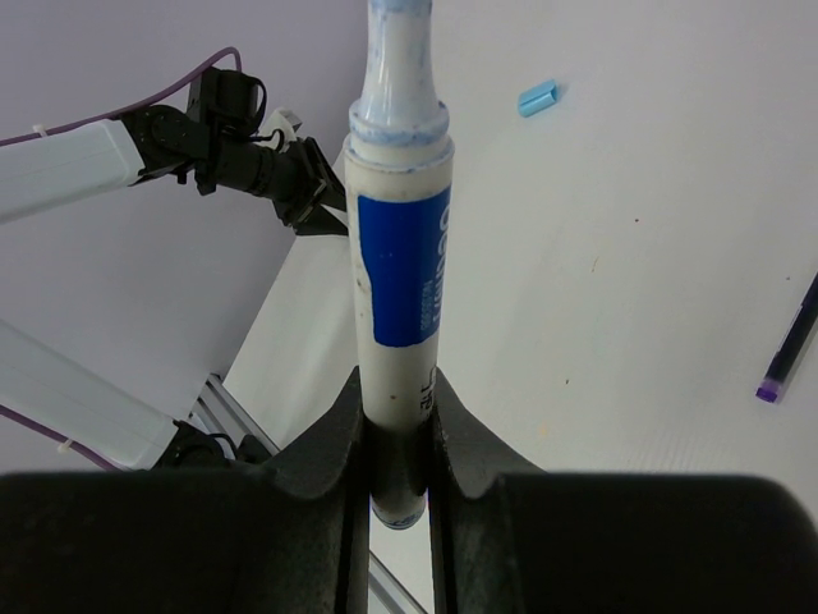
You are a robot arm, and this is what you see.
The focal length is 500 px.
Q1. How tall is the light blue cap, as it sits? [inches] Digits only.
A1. 0.6

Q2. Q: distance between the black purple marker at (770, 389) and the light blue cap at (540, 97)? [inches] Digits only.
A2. 13.7

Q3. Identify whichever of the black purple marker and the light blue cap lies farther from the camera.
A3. light blue cap

